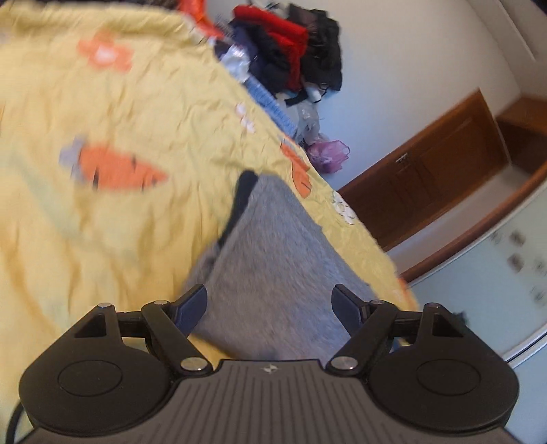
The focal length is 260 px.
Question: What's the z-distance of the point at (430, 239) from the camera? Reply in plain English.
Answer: Around 2.32 m.

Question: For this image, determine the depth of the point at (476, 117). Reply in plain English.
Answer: 1.73 m or so.

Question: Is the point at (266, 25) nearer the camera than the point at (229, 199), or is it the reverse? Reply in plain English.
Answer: Closer: the point at (229, 199)

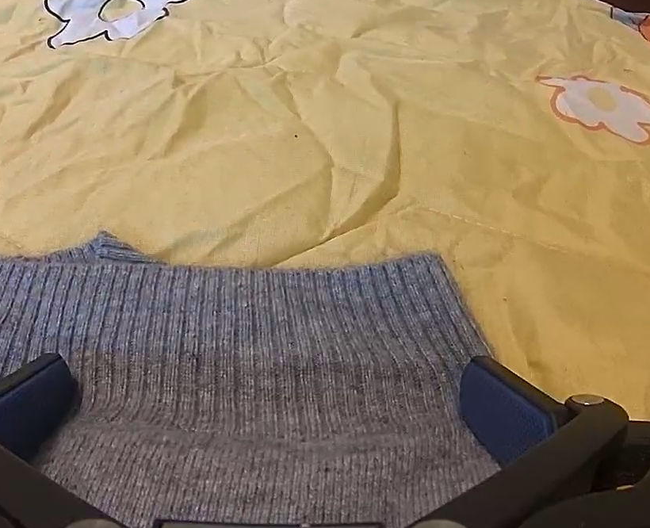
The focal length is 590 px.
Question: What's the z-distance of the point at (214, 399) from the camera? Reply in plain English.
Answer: Around 0.14 m.

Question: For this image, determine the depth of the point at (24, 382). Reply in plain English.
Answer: 0.10 m or so.

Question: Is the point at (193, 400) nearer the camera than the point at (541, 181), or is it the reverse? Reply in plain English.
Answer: Closer: the point at (193, 400)

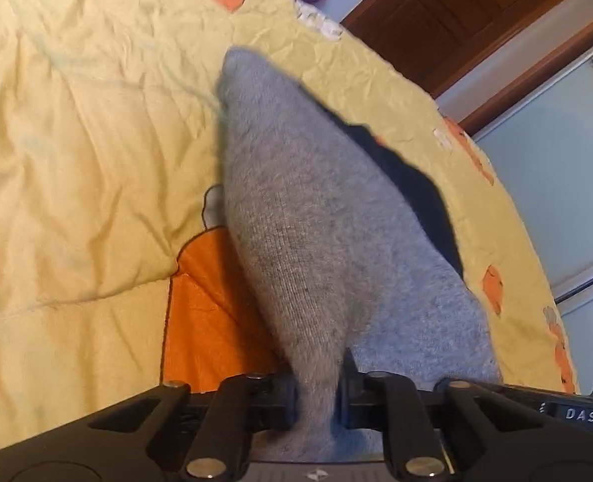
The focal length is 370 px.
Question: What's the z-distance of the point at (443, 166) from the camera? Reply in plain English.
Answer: Around 0.53 m.

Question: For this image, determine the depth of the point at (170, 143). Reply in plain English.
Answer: 0.21 m or so.

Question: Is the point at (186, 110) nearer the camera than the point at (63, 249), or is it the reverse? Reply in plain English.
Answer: Closer: the point at (63, 249)

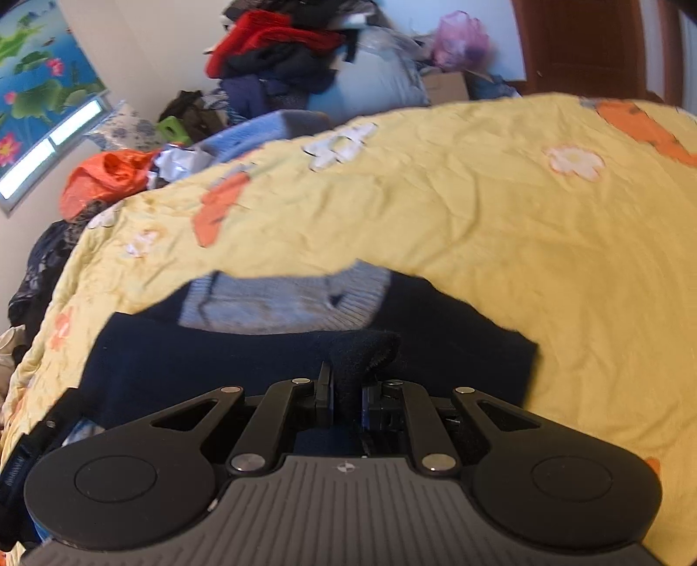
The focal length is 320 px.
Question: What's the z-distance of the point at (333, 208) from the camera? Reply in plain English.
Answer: Around 0.32 m.

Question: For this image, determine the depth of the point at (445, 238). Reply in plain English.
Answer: 0.24 m or so.

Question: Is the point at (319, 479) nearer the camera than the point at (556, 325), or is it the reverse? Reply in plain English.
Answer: Closer: the point at (319, 479)

